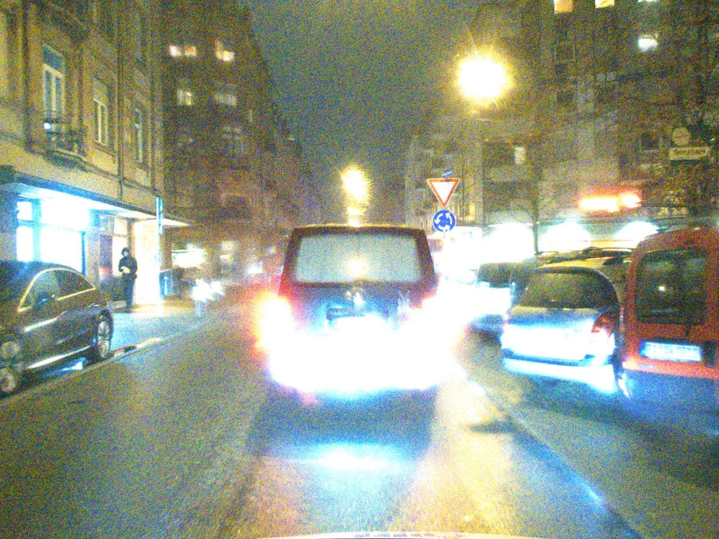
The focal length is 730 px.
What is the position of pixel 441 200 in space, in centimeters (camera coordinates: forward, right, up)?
(1837, 209, 167)

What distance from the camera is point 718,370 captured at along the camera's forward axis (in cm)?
532

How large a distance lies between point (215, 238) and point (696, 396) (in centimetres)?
4837

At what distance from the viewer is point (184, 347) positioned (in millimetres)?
13626

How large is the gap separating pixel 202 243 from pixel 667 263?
158ft

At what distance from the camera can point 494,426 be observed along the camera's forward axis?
7.31 m

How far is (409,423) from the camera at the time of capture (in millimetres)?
7296

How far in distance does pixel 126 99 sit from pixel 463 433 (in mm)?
21610

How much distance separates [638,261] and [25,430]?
5706mm

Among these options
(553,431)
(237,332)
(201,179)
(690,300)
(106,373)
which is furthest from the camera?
(201,179)

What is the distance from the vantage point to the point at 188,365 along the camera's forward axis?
36.9ft

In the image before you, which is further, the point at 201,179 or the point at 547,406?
the point at 201,179

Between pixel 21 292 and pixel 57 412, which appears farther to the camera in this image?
pixel 21 292

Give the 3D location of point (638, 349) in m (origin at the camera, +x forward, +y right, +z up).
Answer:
(5.85, 2.26, -0.62)

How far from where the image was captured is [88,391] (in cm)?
897

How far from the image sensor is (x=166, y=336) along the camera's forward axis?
1583 cm

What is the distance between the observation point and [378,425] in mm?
7309

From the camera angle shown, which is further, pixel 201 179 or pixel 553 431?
pixel 201 179

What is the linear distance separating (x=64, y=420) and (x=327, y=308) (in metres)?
2.82

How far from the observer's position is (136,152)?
26588 mm

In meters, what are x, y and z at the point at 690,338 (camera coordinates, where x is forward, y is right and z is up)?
(5.49, 2.52, -0.50)

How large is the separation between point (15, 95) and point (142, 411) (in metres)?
12.6

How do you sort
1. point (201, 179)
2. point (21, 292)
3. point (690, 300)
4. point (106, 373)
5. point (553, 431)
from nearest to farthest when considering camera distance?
point (690, 300), point (553, 431), point (21, 292), point (106, 373), point (201, 179)
